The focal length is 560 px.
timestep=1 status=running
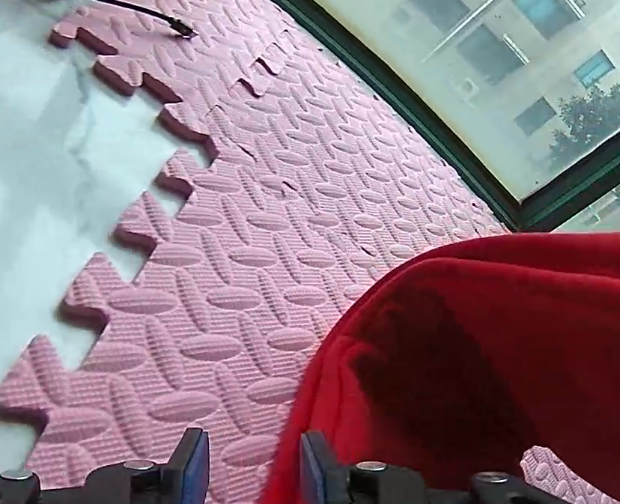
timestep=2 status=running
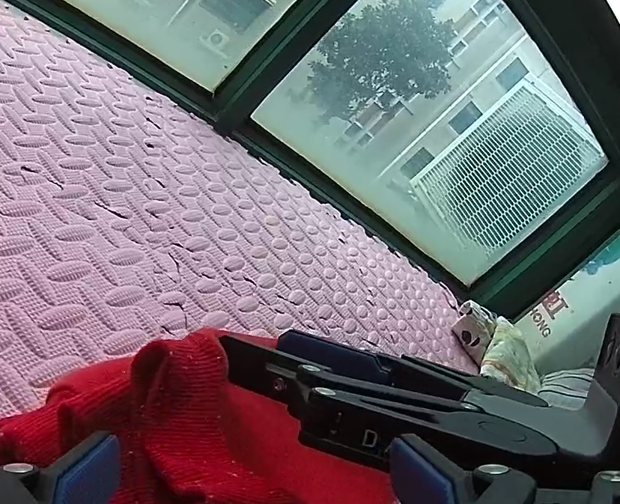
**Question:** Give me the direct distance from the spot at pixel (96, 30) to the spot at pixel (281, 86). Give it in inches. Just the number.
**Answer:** 10.0

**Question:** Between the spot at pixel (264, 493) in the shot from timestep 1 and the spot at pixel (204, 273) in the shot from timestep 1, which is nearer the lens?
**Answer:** spot at pixel (264, 493) in the shot from timestep 1

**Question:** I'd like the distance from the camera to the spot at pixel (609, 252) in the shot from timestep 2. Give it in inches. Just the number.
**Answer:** 45.8

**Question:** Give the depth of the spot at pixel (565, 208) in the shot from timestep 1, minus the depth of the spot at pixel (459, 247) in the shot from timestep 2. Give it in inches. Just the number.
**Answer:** -11.9

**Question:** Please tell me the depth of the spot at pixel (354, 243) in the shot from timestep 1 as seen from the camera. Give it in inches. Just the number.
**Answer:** 15.8

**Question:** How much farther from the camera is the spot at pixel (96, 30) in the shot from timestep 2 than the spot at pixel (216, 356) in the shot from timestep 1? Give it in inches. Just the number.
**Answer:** 14.0

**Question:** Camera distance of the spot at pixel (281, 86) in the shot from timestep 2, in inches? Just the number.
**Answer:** 28.8

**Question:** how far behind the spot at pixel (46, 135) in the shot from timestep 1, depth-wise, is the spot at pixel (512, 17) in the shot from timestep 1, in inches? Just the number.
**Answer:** 13.5

